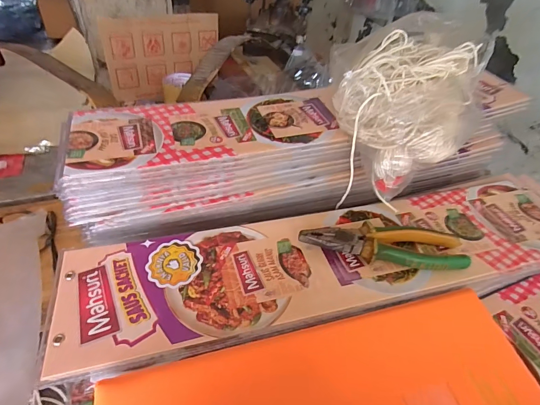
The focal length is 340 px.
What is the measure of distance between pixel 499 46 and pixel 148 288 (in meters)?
1.264

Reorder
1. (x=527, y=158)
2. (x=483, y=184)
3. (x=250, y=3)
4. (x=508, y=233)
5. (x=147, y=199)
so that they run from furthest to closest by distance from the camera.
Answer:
(x=527, y=158) > (x=250, y=3) > (x=483, y=184) > (x=508, y=233) > (x=147, y=199)

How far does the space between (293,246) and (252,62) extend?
75.1 cm

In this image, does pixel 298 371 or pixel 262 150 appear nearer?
pixel 298 371

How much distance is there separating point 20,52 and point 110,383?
57.0 cm

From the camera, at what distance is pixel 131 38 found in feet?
2.191

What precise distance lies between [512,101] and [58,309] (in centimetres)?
56.1

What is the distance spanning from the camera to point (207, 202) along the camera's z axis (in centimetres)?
38.4

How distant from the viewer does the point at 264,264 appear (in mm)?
342

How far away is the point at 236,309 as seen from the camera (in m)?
0.302

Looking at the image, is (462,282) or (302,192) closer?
(462,282)

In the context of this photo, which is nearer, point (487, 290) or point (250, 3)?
point (487, 290)

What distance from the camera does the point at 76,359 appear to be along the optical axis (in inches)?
10.20

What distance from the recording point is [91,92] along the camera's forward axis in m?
0.550

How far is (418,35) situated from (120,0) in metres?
0.538

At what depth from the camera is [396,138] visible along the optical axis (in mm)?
332

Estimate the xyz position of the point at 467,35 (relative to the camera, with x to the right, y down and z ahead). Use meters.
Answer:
(0.679, -0.575, 1.160)

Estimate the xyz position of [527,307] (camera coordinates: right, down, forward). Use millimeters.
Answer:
(275, 112, 361)

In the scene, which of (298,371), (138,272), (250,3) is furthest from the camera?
(250,3)

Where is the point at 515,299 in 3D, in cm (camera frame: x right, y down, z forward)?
(27.0, 10.6, 36.9)

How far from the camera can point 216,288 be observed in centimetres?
31.6

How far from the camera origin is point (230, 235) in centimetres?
36.7

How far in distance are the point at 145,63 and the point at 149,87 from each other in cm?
5.1
